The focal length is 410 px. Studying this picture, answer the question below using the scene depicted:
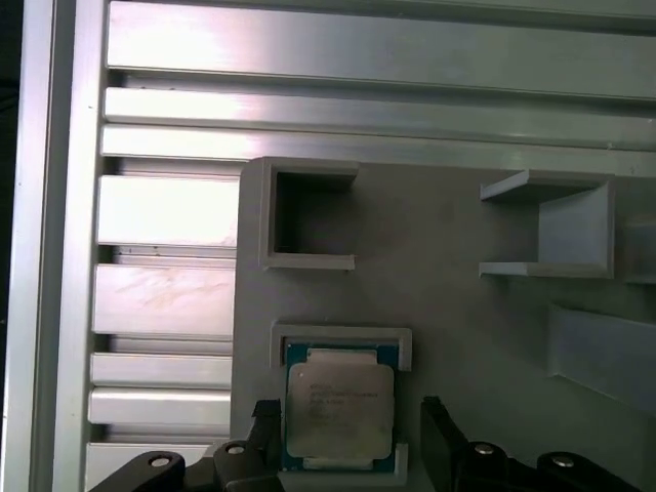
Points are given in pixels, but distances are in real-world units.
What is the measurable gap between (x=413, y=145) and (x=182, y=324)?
0.438ft

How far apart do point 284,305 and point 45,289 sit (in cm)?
10.8

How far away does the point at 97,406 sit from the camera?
181 millimetres

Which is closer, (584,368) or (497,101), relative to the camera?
(584,368)

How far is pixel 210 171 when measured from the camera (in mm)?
186

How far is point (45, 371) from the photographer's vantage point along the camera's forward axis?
179 millimetres

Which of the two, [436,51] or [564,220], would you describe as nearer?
[564,220]

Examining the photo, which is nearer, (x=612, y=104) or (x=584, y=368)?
(x=584, y=368)

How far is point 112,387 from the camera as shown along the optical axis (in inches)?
7.19

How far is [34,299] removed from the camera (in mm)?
179

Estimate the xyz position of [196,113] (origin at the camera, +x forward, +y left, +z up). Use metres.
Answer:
(0.185, 0.059, 0.063)

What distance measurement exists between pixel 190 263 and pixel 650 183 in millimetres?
216

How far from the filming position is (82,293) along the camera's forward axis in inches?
7.11

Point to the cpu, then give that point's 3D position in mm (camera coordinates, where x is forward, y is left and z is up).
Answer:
[338, 405], at (163, -5, -62)

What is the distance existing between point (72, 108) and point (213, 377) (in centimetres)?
13.7

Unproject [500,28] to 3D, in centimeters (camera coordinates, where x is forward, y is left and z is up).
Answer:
(19.1, -8.3, 10.5)

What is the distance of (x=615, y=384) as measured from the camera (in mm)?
147

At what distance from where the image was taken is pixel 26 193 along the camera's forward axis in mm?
179
